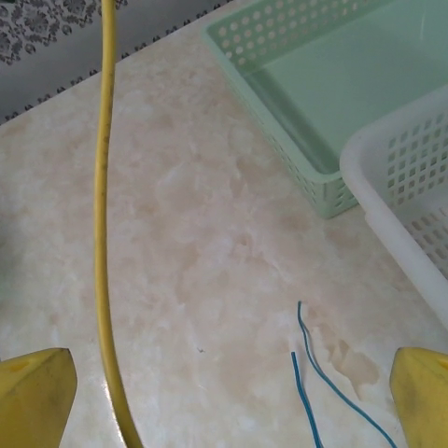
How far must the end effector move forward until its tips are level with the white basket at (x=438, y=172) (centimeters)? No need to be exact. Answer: 24
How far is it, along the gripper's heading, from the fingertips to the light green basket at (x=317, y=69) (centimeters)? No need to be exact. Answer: 42
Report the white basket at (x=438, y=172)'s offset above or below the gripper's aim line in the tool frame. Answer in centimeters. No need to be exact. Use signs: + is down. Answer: 2
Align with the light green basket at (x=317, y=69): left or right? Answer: right
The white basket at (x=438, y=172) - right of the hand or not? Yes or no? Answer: Yes.
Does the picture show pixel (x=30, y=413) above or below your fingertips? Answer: Below.
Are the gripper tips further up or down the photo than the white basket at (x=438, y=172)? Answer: Down.
